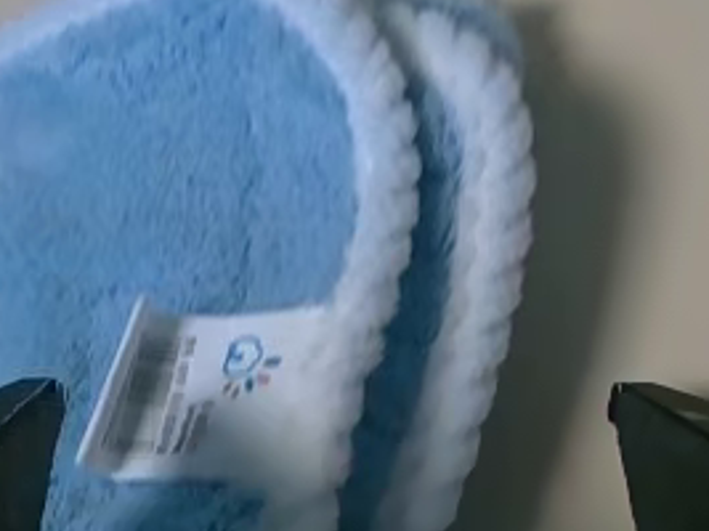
[INFO] the white tag at (181, 394)–the surface at (590, 370) distance: 0.055 meters.
[INFO] measured depth of the white tag at (181, 394): 0.143 meters.
[INFO] depth difference (the surface at (232, 35) farther than the surface at (511, 144)): 0.022 meters.
[INFO] distance from camera to the surface at (237, 123): 0.156 meters.
[INFO] the surface at (131, 216) depth estimate: 0.164 meters.
[INFO] depth reading for the surface at (211, 65): 0.161 meters.
[INFO] distance between the surface at (237, 123) and the surface at (468, 327): 0.049 meters.
[INFO] the surface at (468, 327) distance from viewpoint: 0.132 meters.
